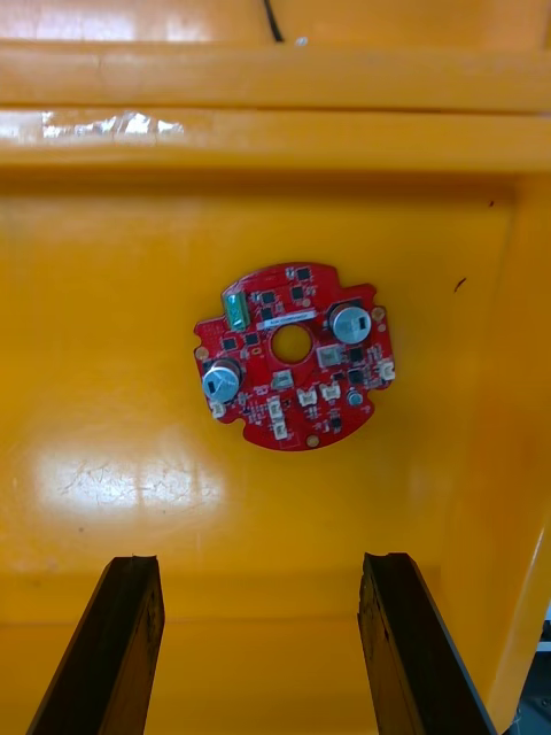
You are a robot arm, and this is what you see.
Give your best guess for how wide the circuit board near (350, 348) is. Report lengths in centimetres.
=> About 8.9 cm.
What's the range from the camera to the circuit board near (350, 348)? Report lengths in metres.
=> About 0.211 m.
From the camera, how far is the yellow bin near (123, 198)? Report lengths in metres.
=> About 0.192 m.
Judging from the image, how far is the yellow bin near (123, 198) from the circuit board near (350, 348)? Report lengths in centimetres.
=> About 12.1 cm.
